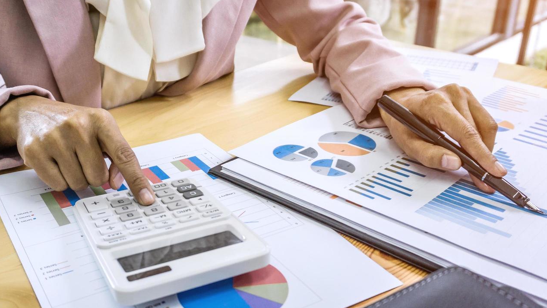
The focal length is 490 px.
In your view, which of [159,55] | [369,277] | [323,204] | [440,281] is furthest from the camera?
[159,55]

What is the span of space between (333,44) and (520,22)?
2.51 m

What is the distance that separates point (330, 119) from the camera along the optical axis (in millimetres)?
692

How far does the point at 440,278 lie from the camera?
0.32m

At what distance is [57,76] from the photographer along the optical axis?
646mm

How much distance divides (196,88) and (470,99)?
16.8 inches

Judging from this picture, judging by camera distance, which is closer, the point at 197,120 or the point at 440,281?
the point at 440,281

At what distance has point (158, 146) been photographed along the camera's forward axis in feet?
2.03

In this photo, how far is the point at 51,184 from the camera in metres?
0.49

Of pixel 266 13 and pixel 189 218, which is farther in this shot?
pixel 266 13

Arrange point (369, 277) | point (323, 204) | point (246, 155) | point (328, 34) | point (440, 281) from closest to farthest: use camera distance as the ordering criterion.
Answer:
point (440, 281)
point (369, 277)
point (323, 204)
point (246, 155)
point (328, 34)

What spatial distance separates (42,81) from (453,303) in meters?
0.59

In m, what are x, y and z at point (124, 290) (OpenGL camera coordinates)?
(-0.10, -0.09, -0.33)

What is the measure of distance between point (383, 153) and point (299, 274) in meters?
0.25

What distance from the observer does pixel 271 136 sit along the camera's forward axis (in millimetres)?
621

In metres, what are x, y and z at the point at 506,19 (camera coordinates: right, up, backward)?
(1.35, 0.78, -2.93)

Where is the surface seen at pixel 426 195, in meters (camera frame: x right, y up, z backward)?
(0.15, -0.04, -0.49)

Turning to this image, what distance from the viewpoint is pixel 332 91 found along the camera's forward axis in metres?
0.80

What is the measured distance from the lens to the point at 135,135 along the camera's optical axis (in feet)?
2.14

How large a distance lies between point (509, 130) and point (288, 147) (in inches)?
11.7

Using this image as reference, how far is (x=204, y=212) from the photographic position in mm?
429

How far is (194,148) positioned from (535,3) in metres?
2.54
